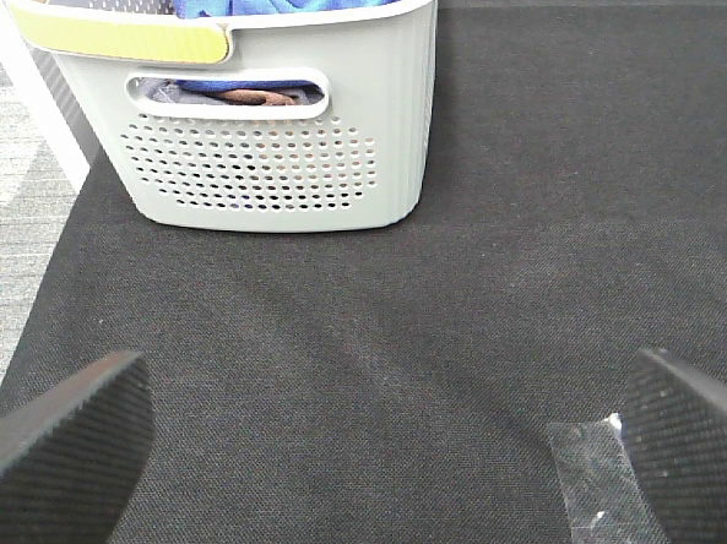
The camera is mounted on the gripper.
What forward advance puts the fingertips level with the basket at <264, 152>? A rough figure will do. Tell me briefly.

Around 12 inches to go.

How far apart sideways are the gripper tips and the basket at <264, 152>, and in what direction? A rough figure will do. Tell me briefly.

Best guess: 3 inches left.

